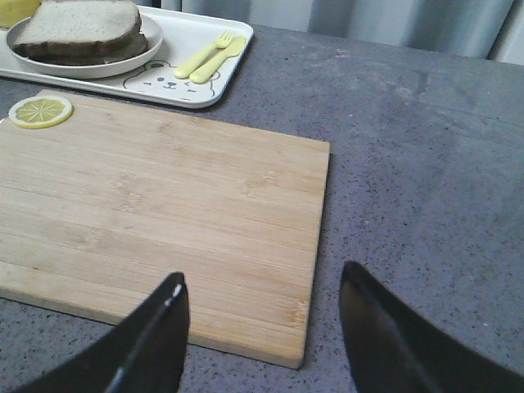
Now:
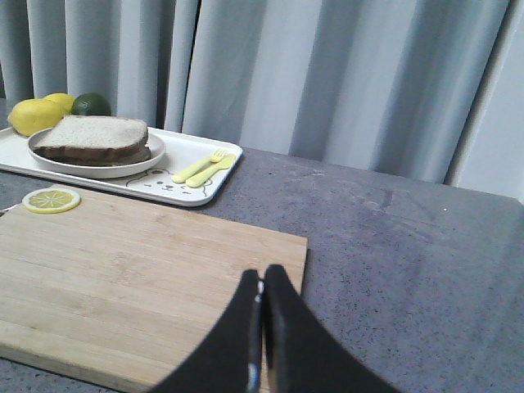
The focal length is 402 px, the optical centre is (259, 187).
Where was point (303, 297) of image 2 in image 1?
[325, 213]
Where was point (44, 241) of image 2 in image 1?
[38, 164]
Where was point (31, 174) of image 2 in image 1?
[17, 78]
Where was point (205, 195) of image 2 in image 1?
[213, 92]
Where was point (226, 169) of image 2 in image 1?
[235, 57]
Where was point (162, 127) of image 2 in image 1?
[159, 4]
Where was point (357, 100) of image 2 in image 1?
out of view
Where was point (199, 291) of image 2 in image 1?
[211, 215]
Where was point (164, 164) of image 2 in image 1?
[163, 54]
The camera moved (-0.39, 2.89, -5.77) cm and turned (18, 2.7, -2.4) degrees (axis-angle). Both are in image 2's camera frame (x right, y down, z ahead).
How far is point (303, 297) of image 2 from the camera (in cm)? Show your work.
Match in image 1: (325, 213)
Lens distortion: small
Without the rotation = (325, 213) rotated by (-18, -2.7, 2.4) degrees = (306, 349)
Parallax in y = 349 − 297 = 52 px
Pixels from centre = 349 − 187 = 162 px
Depth = (focal length × move down − pixels from centre × move ahead) ÷ parallax = (402 × 2.89 − 162 × (-5.77)) ÷ 52 = (1161.78 − (-934.74)) ÷ 52 = 2096.52 ÷ 52 = 40.3 cm
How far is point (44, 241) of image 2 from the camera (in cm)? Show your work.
Match in image 1: (38, 164)
Lens distortion: small
Without the rotation = (38, 164) rotated by (-18, -2.7, 2.4) degrees = (4, 283)
Parallax in y = 283 − 241 = 42 px
Pixels from centre = 283 − 187 = 96 px
Depth = (focal length × move down − pixels from centre × move ahead) ÷ parallax = (402 × 2.89 − 96 × (-5.77)) ÷ 42 = (1161.78 − (-553.92)) ÷ 42 = 1715.7 ÷ 42 = 40.9 cm
